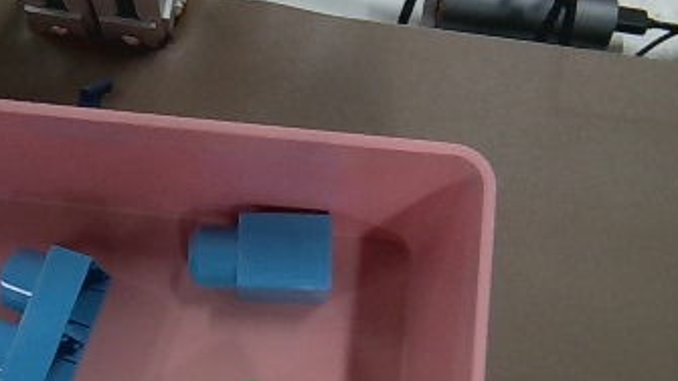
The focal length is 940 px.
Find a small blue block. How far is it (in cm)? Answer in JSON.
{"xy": [270, 258], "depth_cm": 38.0}
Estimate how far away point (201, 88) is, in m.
0.427
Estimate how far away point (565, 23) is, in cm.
45.2
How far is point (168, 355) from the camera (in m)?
0.398
